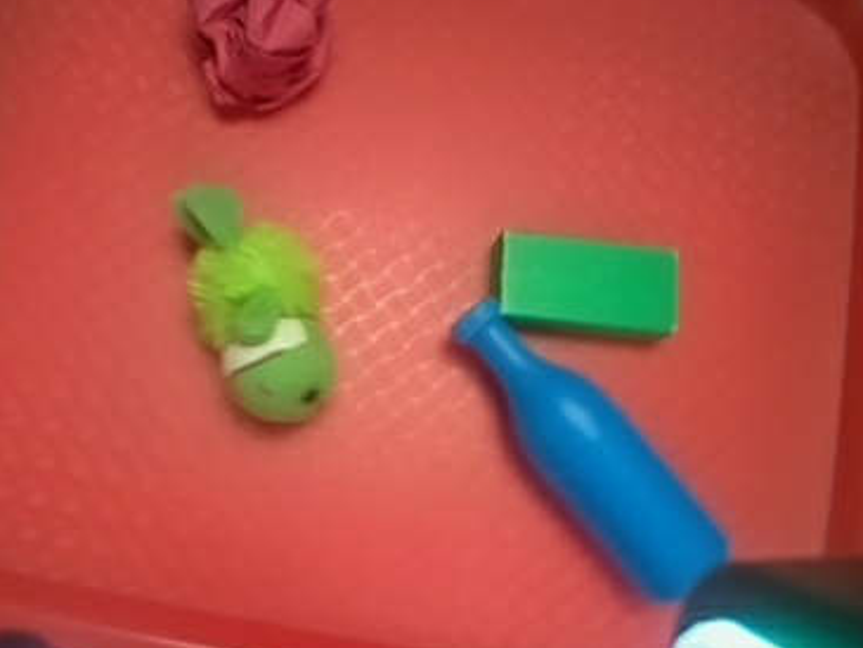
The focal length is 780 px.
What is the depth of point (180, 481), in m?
0.249
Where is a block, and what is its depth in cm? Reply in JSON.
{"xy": [556, 280], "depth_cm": 25.1}
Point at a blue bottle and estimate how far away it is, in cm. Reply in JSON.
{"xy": [582, 443], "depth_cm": 23.5}
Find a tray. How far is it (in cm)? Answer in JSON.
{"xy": [578, 53], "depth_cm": 28.1}
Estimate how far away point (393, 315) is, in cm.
26.2
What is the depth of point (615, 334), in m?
0.258
